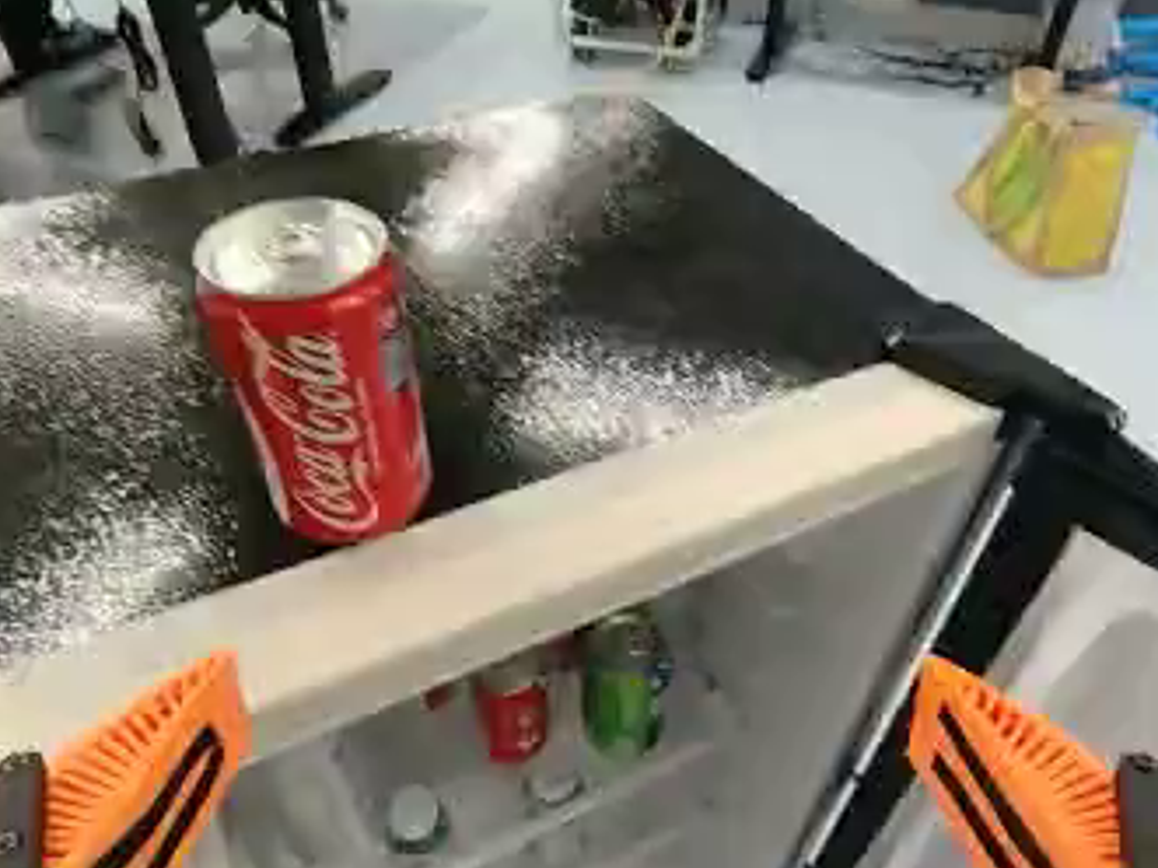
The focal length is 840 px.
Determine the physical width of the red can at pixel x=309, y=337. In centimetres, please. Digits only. 5.5
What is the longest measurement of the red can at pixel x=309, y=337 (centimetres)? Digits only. 11.4
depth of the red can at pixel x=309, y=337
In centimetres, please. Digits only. 24.0
